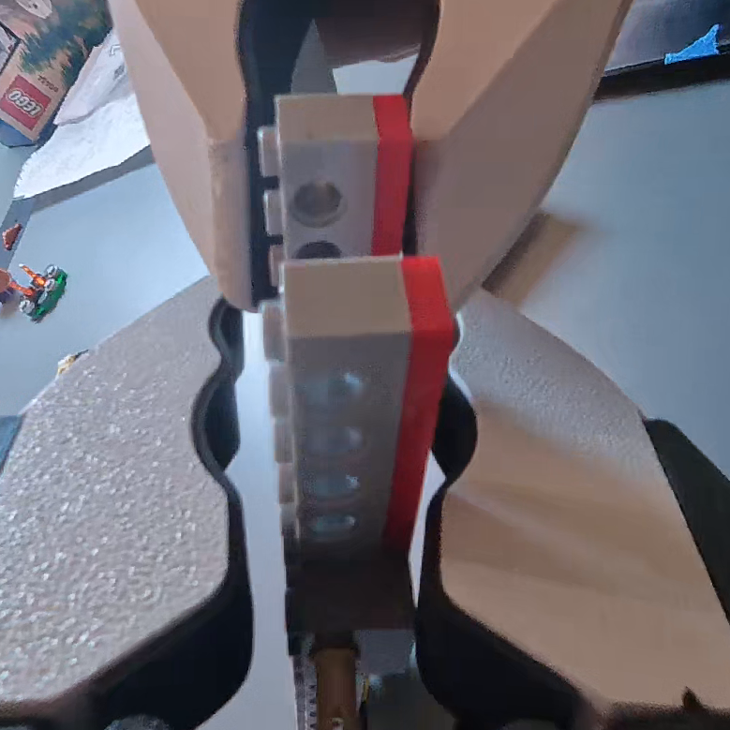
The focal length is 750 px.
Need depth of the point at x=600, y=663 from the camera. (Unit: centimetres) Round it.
It's about 7 cm away.
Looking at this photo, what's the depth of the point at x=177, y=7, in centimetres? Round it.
Approximately 9 cm.
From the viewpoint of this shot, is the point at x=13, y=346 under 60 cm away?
Yes.
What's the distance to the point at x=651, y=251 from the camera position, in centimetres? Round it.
I'd estimate 19 cm.
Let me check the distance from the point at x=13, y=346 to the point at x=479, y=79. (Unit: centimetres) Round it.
Roughly 40 cm.
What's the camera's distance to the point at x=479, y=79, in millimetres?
Roughly 80 mm.
